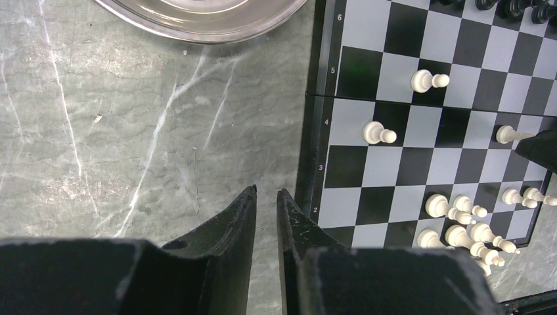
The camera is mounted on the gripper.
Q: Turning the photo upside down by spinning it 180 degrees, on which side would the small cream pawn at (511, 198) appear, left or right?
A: left
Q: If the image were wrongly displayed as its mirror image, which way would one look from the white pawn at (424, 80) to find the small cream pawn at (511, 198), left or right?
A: left
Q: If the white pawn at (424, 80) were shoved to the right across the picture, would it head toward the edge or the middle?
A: the edge
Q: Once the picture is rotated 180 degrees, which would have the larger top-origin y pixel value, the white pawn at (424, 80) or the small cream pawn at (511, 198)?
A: the white pawn
